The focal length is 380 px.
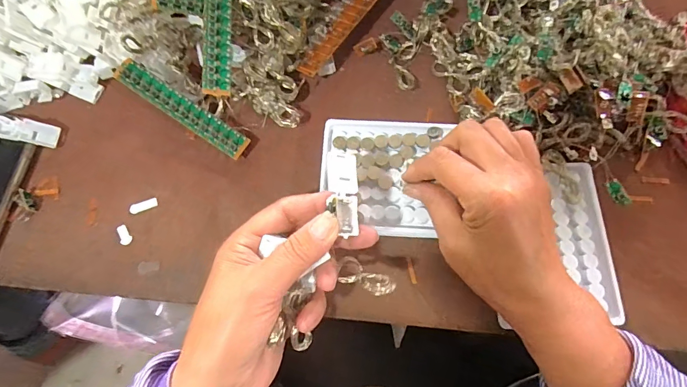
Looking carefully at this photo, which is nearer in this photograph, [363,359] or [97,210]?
[97,210]

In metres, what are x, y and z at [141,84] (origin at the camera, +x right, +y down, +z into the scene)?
(-0.175, -0.095, 0.332)

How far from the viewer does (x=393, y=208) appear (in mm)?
308

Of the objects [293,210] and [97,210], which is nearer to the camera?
[293,210]

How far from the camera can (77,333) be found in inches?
26.59

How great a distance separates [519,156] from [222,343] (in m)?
0.22

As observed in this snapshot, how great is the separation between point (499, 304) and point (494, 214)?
2.51 inches

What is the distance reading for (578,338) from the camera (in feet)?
0.77

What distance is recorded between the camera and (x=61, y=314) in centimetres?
66.5

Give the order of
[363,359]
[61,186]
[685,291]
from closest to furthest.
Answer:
[685,291] < [61,186] < [363,359]

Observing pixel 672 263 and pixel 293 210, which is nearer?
pixel 293 210

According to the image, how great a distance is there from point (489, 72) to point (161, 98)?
28.9cm

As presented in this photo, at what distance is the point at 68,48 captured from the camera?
34.7 cm

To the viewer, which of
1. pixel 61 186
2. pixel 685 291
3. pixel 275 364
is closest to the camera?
pixel 275 364

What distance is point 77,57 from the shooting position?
36.3 cm

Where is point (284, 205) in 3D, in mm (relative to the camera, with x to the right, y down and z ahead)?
(-40, 8, 257)

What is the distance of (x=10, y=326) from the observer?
31.79 inches

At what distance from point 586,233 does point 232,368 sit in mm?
287

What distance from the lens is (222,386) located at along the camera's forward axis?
0.712 ft

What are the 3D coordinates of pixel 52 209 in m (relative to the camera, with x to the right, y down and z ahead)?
(-0.255, 0.014, 0.334)

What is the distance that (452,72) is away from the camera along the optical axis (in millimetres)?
360

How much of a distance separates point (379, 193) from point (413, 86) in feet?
0.38

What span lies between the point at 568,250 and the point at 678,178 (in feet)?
0.40
